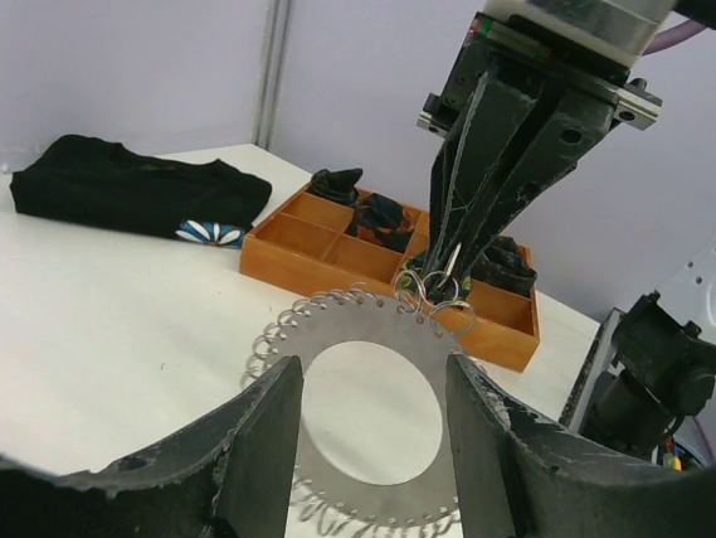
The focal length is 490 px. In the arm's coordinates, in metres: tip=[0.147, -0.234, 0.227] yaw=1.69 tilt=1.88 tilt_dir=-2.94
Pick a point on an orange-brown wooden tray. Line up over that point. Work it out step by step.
Orange-brown wooden tray: pixel (281, 257)
Where the gripper would land: below the image
Gap right in the image ≈ -0.062 m
Gap up in the image ≈ 0.373 m
Image right, in the arm's axes = (cos(yaw), sin(yaw)) = (cos(1.69), sin(1.69)) = (-0.119, 0.993)
Image up, in the arm's axes = (-sin(yaw), cos(yaw)) = (-0.993, -0.119)
Move = gap right · image right + gap up · image up = -0.062 · (-0.119, 0.993) + 0.373 · (-0.993, -0.119) = (-0.363, -0.106) m
Goal = tip + move = (0.147, -0.234) + (-0.363, -0.106) = (-0.216, -0.340) m
Length of the move = √((-0.363)² + (-0.106)²) = 0.378 m
Lined up before the move (within 0.02 m)? 0.378 ≥ 0.02, so no
